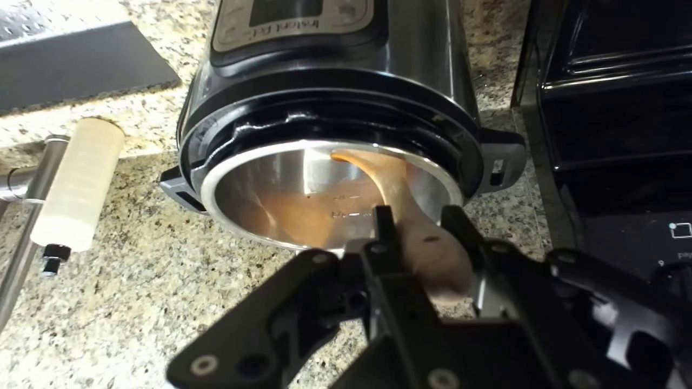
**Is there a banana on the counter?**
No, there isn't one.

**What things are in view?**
An Instant Pot with a metal inner pot, a wooden utensil, a black gripper, a white cylinder on a metal rod, a speckled stone countertop and a black appliance at the right.

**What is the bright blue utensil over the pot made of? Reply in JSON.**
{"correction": "The utensil over the pot is light brown, not bright blue.", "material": "It looks like wood."}

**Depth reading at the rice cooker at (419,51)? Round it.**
0.25 m

